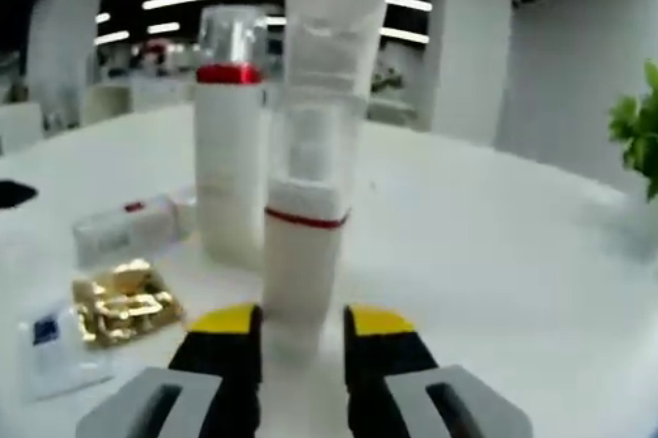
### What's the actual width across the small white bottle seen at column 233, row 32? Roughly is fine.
4 cm

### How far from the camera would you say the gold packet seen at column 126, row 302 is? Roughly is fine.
14 cm

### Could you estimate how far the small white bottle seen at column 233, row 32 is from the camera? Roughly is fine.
14 cm

